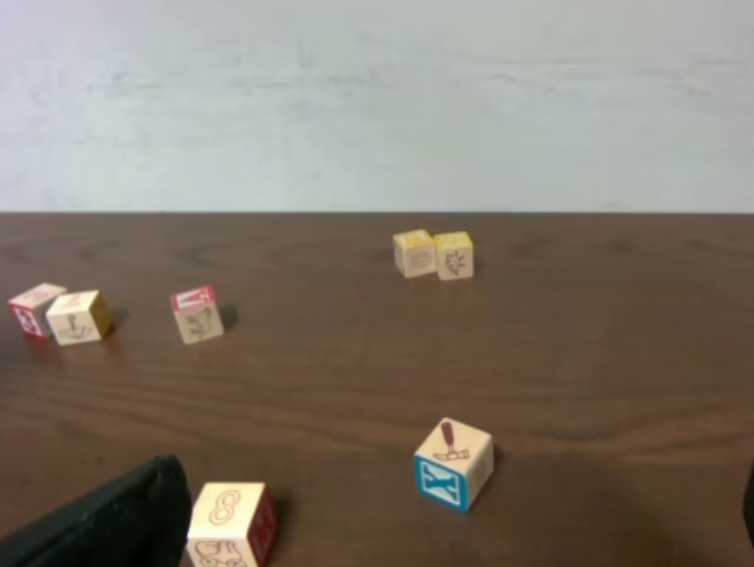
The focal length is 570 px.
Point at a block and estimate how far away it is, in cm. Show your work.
Position in the image: (454, 456)
Edge pixels: (436, 500), (471, 426)
Apparent size = √((471 − 436)² + (500 − 426)²) = 82 px
Actual size ≈ 4.1 cm
Distance = focal length × actual size / apparent size = 570 × 4.1 / 82 = 28.5 cm
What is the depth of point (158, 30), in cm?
53.3
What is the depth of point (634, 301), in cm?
44.8
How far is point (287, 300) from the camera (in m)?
0.47
